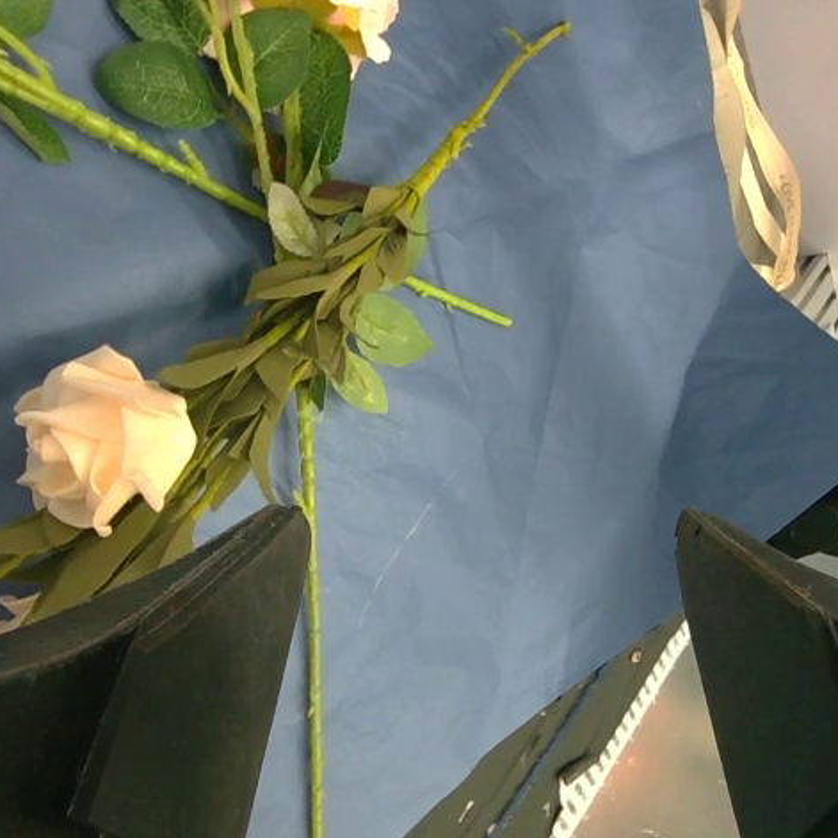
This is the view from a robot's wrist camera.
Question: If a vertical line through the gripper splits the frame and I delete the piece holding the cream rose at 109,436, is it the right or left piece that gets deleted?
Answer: left

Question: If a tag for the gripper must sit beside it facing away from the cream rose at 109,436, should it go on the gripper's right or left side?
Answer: right

